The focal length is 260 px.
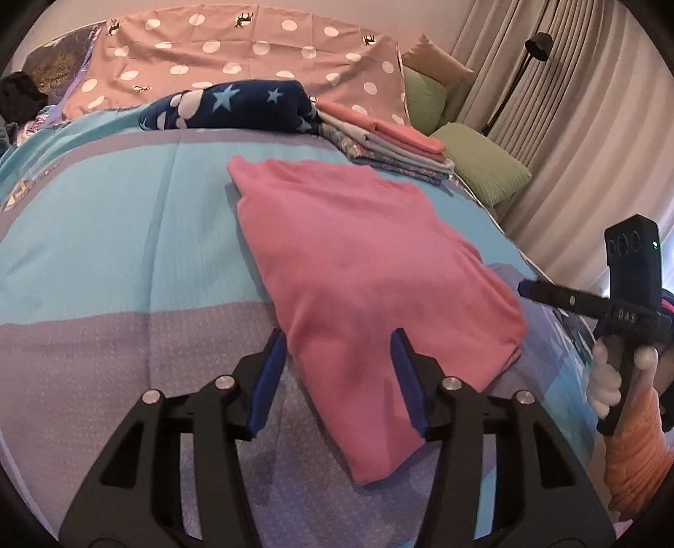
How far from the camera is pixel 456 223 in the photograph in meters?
0.345

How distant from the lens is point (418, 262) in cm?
18.5

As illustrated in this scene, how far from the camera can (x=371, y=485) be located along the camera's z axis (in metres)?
0.093

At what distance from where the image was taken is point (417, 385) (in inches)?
3.02

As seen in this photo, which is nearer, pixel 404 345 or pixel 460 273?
pixel 404 345

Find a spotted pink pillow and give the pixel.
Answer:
(236, 51)

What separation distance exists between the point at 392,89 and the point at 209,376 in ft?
4.226

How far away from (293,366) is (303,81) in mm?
986

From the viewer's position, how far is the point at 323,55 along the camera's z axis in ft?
2.700

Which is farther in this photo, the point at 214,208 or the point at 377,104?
the point at 377,104

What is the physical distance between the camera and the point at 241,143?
0.303 metres

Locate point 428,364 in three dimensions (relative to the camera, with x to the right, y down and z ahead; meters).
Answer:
(0.034, 0.036, 0.086)

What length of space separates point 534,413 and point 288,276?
13.2cm

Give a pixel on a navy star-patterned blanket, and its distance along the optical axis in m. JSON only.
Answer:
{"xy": [236, 106], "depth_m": 0.341}

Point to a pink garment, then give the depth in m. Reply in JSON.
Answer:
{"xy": [358, 270], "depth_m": 0.157}

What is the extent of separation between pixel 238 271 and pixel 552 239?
4.379 ft

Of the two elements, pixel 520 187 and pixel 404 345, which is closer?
pixel 404 345

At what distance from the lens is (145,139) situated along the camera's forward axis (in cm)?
26.1

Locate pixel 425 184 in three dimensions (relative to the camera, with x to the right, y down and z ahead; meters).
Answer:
(0.154, -0.143, 0.416)

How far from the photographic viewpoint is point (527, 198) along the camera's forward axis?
0.990 meters
